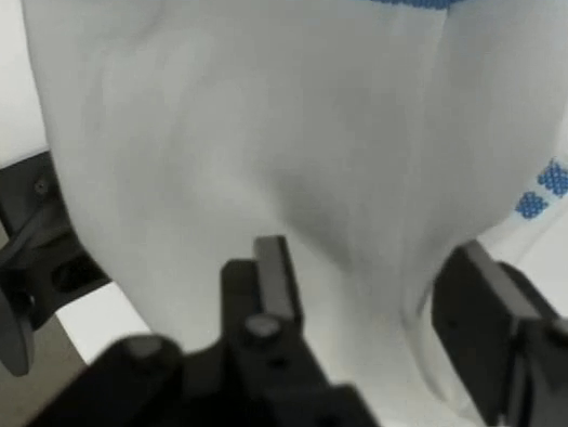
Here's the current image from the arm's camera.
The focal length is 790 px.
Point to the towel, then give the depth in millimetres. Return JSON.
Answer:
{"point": [259, 103], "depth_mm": 187}
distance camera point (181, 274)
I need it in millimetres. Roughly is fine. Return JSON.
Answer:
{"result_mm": 193}
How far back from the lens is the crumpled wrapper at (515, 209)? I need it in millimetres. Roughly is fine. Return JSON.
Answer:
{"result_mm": null}
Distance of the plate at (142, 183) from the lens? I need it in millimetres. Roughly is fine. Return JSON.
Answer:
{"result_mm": null}
